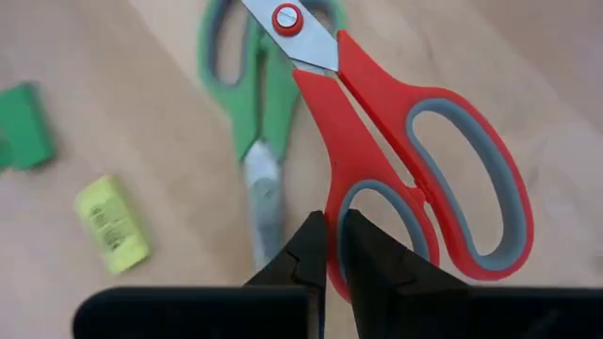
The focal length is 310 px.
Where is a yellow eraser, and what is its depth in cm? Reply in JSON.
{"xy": [112, 221], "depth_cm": 15.6}
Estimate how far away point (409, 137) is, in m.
0.103
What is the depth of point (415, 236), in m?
0.102
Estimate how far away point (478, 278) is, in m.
0.105
